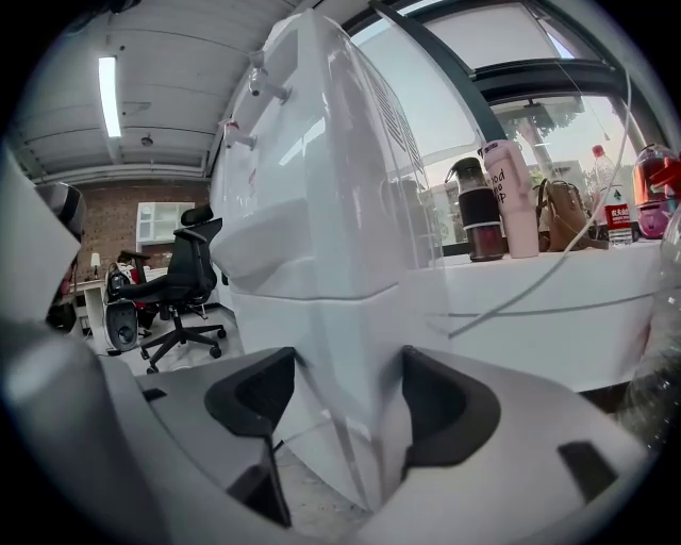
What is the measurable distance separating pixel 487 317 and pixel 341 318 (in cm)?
29.6

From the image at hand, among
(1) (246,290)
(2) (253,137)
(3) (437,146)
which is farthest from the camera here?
(3) (437,146)

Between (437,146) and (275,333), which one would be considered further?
(437,146)

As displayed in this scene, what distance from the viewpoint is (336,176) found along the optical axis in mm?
71

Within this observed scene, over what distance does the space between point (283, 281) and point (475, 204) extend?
0.386m

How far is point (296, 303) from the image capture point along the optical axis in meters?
0.108

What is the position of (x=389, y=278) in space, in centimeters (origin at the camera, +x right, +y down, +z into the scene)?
(2.6, 0.4, 9.0)

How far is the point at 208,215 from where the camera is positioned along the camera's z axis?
3.564ft

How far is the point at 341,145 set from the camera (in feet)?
0.232

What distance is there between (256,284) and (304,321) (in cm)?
5.4

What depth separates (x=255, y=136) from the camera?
20.2cm

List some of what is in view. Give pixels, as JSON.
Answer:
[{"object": "white water dispenser", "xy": [319, 213]}]

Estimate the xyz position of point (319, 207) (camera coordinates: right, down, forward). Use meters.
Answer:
(-0.013, -0.032, 0.078)

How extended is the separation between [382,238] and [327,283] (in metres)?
0.039

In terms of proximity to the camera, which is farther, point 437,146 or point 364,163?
point 437,146

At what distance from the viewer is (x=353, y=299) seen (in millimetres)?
70

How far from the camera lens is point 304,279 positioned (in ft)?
0.306

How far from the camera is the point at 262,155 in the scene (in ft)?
0.591
